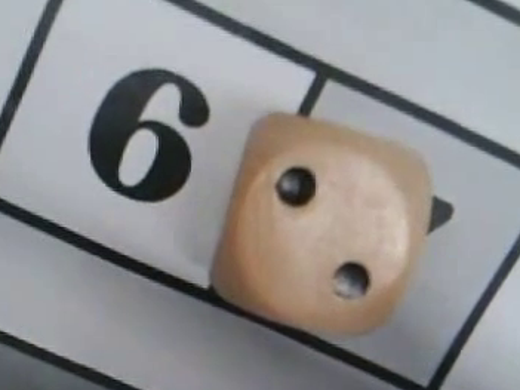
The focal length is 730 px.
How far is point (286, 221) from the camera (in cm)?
10.5
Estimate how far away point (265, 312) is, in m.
0.110
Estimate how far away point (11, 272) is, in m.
0.134
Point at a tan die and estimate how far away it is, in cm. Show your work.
Pixel: (323, 233)
Endpoints: (298, 326), (352, 130)
Span in pixels = √((352 − 298)² + (326 − 130)²) = 203 px
Actual span ≈ 3.0 cm
Distance from the camera = focal length × actual span / span in pixels = 730 × 3.0 / 203 = 10.8 cm
